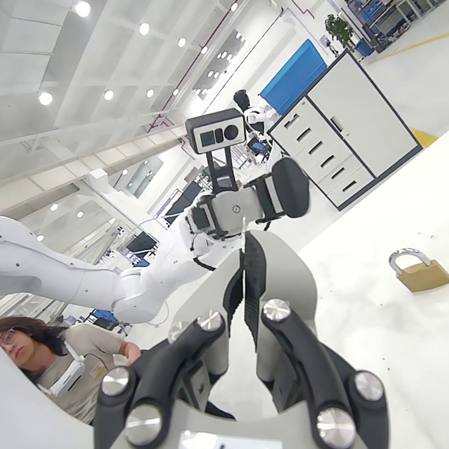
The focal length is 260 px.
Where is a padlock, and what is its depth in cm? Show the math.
Position in the image: (418, 271)
Edge pixels: (404, 285), (429, 259)
Span in pixels = √((429 - 404)² + (285 - 259)²) = 36 px
Actual span ≈ 4.1 cm
Distance from the camera = focal length × actual span / span in pixels = 260 × 4.1 / 36 = 29.6 cm
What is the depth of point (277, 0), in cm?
491.9
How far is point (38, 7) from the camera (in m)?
2.58
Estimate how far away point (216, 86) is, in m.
5.73
